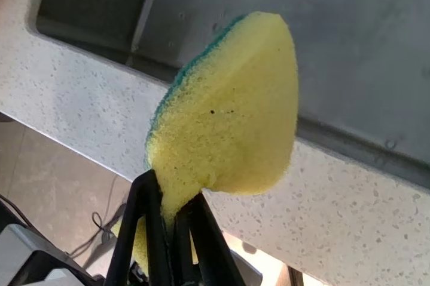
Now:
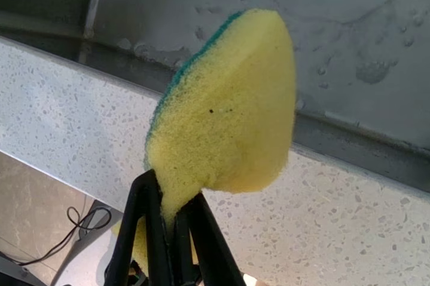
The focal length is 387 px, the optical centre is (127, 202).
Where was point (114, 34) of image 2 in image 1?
[158, 49]
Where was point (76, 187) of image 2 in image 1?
[124, 179]
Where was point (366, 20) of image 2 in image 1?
[390, 47]
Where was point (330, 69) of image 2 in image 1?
[355, 90]
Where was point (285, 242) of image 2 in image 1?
[310, 229]
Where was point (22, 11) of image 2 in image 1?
[82, 25]
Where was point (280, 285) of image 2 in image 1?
[304, 268]
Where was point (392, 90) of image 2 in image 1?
[411, 111]
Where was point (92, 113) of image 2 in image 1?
[146, 113]
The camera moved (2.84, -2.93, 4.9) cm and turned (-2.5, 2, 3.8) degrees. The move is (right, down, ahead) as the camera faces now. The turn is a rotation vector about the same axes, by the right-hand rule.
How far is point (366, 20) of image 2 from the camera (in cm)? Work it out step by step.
Same point in image 1: (390, 47)
Lens distortion: too large to triangulate
Estimated depth ≈ 38.8 cm
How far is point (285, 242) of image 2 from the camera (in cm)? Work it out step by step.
Same point in image 1: (310, 229)
Lens distortion: small
Corrected for the turn = (310, 229) rotated by (2.5, -2, -3.8) degrees = (294, 200)
Shift in y = 200 − 242 = -42 px
Pixels from centre = 200 − 202 = -2 px
Depth = (focal length × move down − pixels from centre × move ahead) ÷ shift = (387 × (-2.93) − (-2) × 4.9) ÷ (-42) = (-1133.91 − (-9.8)) ÷ (-42) = -1124.11 ÷ (-42) = 26.8 cm
